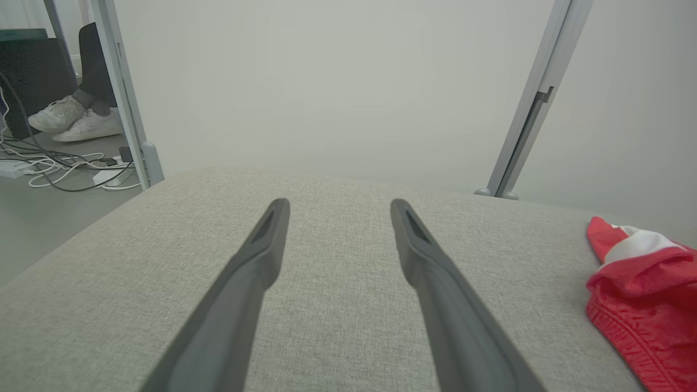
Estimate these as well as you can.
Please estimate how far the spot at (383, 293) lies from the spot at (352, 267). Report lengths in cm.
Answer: A string stretched from the spot at (383, 293) to the spot at (352, 267) would measure 3.8 cm.
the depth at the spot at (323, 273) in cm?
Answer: Measured from the camera, the spot at (323, 273) is 24.2 cm away.
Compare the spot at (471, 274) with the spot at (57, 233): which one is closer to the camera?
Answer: Between the spot at (57, 233) and the spot at (471, 274), the nearer to the camera turns out to be the spot at (471, 274).
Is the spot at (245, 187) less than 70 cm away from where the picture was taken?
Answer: Yep.
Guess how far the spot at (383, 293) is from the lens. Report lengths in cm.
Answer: The distance from the camera to the spot at (383, 293) is 22.5 cm.
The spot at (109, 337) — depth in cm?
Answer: The distance from the camera to the spot at (109, 337) comes out to 18.1 cm.
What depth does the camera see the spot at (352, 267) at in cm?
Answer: The spot at (352, 267) sits 24.9 cm from the camera.
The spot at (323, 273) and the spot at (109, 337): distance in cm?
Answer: The distance of the spot at (323, 273) from the spot at (109, 337) is about 16.1 cm.
